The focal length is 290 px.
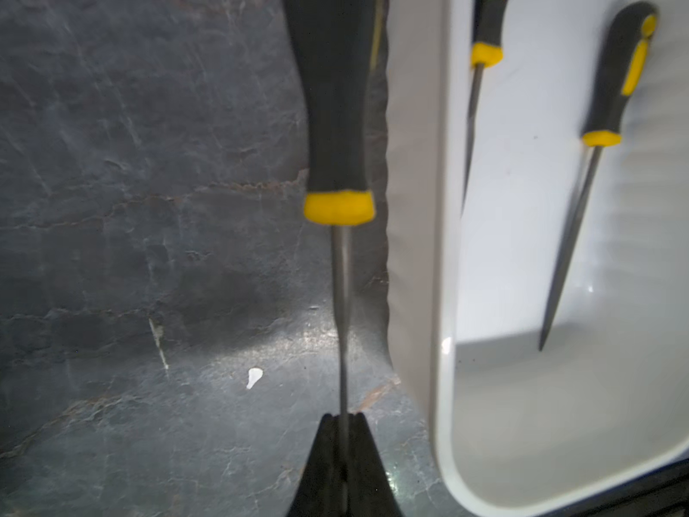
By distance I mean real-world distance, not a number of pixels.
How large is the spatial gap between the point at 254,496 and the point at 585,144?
0.25 metres

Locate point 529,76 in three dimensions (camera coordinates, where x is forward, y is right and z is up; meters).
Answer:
(0.145, 0.092, 0.085)

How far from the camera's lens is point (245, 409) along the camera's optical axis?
139mm

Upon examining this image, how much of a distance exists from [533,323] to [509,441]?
72 mm

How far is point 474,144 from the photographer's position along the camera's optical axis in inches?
5.64

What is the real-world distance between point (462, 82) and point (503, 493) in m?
0.13

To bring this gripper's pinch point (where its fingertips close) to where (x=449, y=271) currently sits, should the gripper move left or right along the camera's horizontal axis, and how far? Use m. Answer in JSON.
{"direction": "right", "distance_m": 0.029}

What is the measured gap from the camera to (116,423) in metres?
0.12

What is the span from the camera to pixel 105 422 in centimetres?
12.3

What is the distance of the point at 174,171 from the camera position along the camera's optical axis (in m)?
0.11

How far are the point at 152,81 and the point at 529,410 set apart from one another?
8.65 inches

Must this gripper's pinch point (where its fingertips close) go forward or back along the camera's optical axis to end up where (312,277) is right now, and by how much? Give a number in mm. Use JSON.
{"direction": "forward", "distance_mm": 42}

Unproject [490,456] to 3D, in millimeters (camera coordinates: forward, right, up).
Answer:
(124, 63, -80)

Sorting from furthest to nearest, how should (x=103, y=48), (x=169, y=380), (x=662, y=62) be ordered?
1. (x=662, y=62)
2. (x=169, y=380)
3. (x=103, y=48)

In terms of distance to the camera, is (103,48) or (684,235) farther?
(684,235)

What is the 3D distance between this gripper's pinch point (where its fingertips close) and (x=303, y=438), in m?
0.07

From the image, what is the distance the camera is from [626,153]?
16.4 centimetres

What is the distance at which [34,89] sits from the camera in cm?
9.8

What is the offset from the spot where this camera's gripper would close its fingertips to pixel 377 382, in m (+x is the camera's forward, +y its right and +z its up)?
(0.062, 0.019, -0.012)

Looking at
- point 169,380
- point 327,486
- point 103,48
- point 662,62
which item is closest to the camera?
point 327,486

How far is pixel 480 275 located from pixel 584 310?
84 millimetres

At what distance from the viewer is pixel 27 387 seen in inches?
4.44

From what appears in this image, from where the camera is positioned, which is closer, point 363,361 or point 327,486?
point 327,486

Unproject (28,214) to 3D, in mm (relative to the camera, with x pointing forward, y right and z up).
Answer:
(103, -115, 15)

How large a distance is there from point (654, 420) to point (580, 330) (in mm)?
54

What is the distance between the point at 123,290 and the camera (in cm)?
11.6

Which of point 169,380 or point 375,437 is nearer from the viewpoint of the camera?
point 169,380
